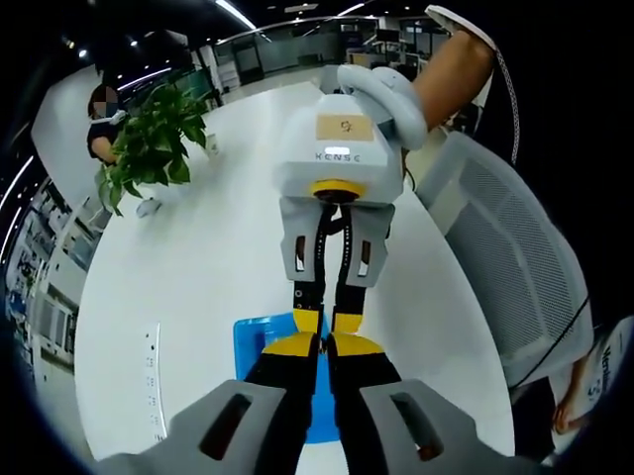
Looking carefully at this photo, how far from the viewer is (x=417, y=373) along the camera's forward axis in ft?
0.702

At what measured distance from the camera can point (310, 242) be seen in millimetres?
152

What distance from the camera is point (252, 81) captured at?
4.397 m

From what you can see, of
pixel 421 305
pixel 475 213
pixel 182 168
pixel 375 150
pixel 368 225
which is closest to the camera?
pixel 375 150

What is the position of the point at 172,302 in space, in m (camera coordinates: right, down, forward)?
(-0.295, 0.127, 0.328)

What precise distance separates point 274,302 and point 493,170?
0.423 meters

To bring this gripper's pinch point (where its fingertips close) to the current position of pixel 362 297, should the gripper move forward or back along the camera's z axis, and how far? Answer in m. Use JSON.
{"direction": "forward", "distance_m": 0.032}

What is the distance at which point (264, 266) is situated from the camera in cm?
35.1

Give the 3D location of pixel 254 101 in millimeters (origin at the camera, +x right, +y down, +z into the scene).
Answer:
(-438, -910, 1117)

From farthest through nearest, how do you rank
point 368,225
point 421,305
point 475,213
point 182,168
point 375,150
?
point 182,168 → point 475,213 → point 421,305 → point 368,225 → point 375,150

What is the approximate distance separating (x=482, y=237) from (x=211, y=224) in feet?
1.858

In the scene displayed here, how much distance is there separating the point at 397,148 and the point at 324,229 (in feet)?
0.258

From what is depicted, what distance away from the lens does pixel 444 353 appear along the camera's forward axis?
8.69 inches

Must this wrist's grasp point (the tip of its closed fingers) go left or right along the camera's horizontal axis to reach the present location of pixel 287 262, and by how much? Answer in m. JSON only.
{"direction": "left", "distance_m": 0.028}

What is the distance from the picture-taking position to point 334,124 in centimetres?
8.3

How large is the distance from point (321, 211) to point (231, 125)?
3.313ft

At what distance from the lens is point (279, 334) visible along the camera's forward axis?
0.898ft

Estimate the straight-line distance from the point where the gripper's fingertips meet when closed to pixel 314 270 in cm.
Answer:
5.1

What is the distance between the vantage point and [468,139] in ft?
0.885

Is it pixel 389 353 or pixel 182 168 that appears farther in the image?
pixel 182 168

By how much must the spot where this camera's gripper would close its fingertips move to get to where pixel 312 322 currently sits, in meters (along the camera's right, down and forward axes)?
(-0.009, 0.005, 0.036)

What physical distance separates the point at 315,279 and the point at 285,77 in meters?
5.640

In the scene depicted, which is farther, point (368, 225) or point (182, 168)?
point (182, 168)

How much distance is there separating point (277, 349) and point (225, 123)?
1180 mm

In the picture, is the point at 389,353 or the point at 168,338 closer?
the point at 389,353

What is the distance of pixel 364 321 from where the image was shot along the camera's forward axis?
274 millimetres

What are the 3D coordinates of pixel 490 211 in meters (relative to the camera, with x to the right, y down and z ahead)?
(0.293, -0.047, 0.269)
